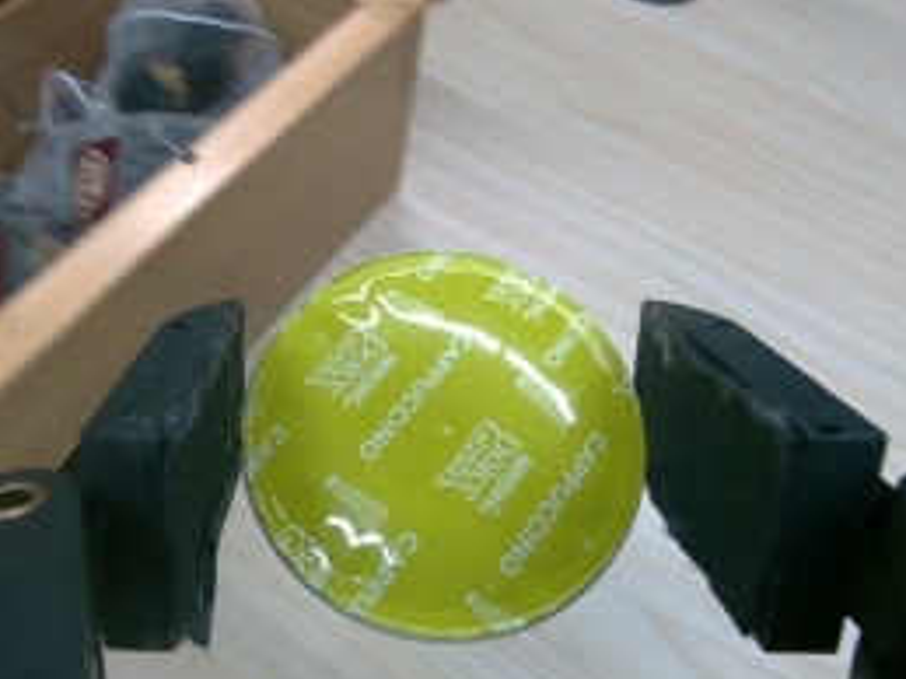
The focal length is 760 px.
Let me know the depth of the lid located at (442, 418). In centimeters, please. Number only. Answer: 9.1
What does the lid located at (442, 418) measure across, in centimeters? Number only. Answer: 4.8
